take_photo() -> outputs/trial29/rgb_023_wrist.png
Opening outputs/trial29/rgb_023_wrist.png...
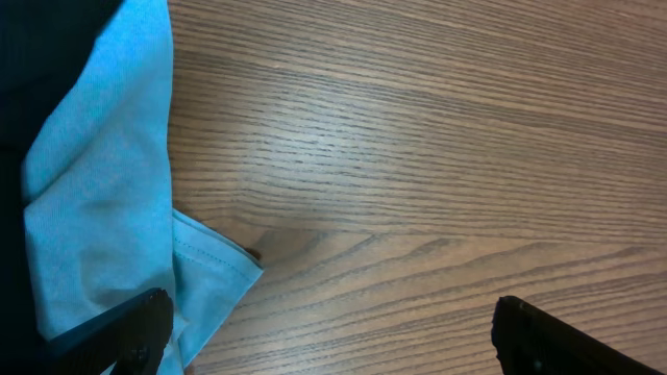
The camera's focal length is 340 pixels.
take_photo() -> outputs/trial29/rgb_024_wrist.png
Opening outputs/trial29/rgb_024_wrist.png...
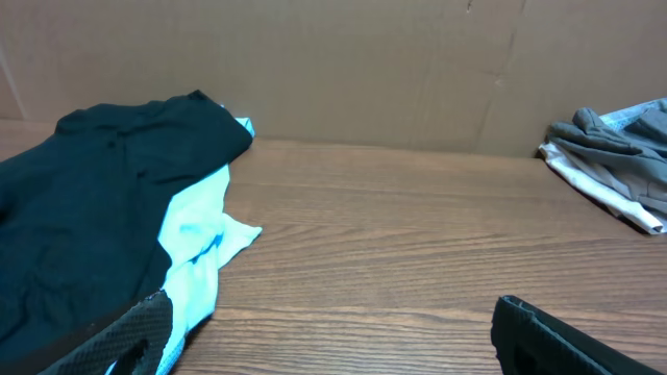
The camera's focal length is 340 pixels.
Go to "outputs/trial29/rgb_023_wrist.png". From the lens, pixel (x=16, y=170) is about one hundred forty-two millimetres away.
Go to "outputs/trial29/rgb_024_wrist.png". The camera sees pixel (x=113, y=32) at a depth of four hundred ninety-nine millimetres.
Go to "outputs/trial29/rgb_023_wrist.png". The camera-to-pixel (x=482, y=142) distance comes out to two hundred twenty-five millimetres.
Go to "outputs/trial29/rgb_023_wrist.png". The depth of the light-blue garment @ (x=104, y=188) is one hundred fifty-seven millimetres.
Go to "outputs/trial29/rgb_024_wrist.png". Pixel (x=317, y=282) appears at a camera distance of three hundred twenty-five millimetres.
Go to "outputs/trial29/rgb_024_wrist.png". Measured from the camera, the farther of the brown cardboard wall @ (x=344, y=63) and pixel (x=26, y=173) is the brown cardboard wall @ (x=344, y=63).
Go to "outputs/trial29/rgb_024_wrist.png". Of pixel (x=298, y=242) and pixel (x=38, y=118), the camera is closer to pixel (x=298, y=242).
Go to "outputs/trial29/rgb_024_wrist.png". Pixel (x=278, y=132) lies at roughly six hundred eleven millimetres from the camera.
